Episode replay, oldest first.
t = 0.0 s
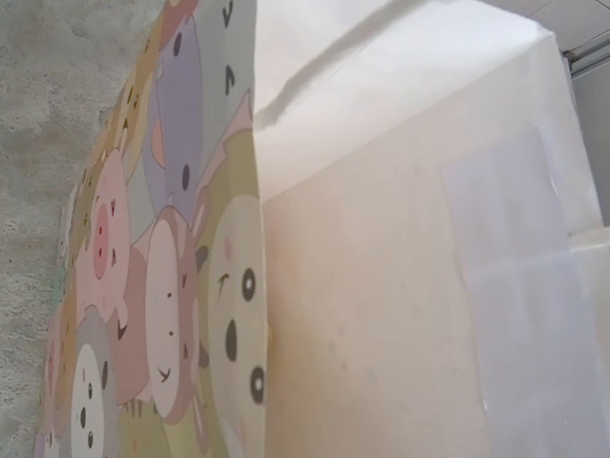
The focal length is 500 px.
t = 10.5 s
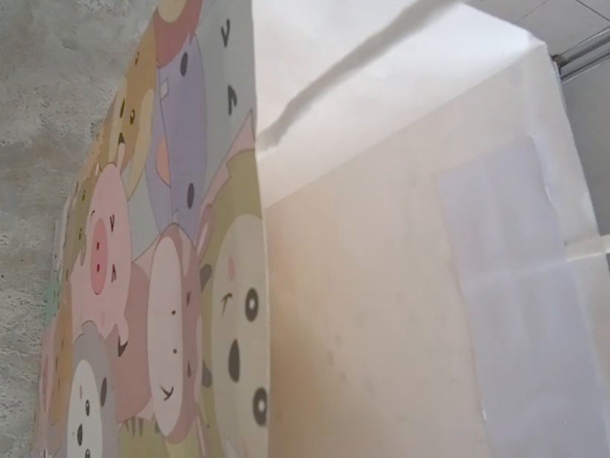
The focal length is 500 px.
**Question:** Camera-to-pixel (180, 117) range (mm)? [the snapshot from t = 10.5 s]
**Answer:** 119 mm

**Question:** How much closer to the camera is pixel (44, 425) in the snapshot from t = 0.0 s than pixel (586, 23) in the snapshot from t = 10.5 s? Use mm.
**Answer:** 560 mm

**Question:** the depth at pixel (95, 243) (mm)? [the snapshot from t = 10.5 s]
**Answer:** 180 mm

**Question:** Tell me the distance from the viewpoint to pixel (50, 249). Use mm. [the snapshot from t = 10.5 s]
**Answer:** 309 mm

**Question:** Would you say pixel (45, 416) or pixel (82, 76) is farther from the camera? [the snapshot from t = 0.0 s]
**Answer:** pixel (82, 76)

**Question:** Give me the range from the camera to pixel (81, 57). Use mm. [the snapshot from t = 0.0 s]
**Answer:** 351 mm

